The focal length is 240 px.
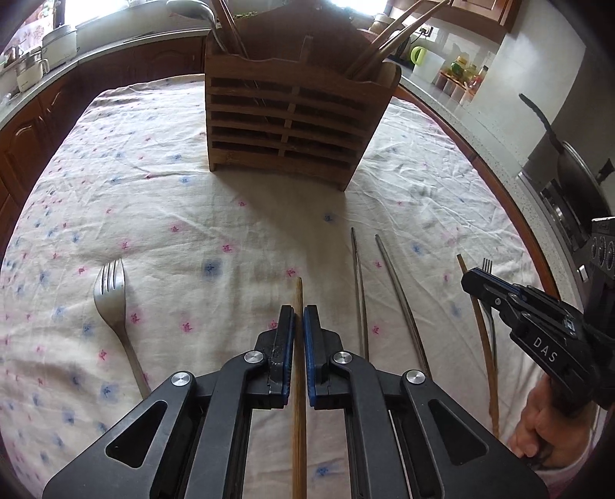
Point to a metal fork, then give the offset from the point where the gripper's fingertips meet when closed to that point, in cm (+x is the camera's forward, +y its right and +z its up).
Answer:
(112, 299), offset (-1.1, -12.1, 0.3)

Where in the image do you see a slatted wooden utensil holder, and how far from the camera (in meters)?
[292, 127], 0.179 meters

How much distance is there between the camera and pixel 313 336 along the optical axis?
89mm

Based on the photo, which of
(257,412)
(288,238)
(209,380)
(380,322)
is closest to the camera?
(209,380)

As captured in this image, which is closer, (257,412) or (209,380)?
(209,380)

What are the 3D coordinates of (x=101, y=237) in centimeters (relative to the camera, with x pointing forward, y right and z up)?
(15.0, -16.4, 1.2)

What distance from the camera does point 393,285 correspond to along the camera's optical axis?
187 millimetres

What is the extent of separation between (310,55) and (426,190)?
0.23 metres

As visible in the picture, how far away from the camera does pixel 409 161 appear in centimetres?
31.2

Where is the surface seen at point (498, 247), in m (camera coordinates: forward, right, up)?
(0.261, 0.306, 0.008)

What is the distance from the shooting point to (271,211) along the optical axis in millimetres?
200

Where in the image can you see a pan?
[569, 154]

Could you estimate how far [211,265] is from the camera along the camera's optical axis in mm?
163

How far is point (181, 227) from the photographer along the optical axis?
0.17 metres

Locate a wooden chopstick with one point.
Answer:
[299, 384]

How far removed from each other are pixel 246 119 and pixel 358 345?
19.7 centimetres

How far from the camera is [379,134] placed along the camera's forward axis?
1.108ft

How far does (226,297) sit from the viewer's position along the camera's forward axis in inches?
6.01

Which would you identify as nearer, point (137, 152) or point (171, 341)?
point (171, 341)

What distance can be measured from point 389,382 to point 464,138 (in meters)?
0.63

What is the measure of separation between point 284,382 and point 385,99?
0.20 m
